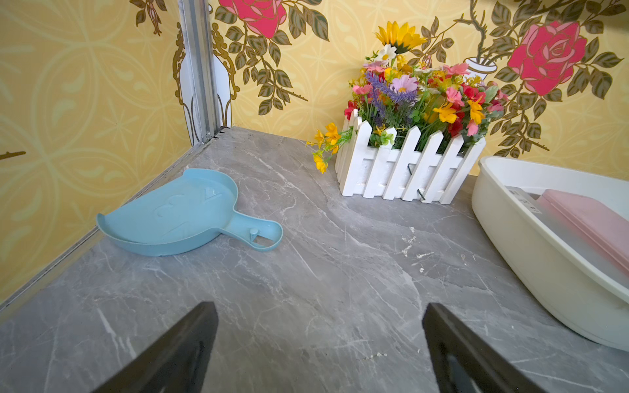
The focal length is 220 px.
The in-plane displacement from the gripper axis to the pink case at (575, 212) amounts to 377 millimeters to the right and 83 millimeters down.
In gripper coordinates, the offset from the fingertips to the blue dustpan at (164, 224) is 180 millimeters to the left, 64 millimeters down and 154 millimeters forward.
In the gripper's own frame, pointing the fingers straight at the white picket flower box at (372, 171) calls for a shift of 87 millimeters to the right and 40 millimeters down.
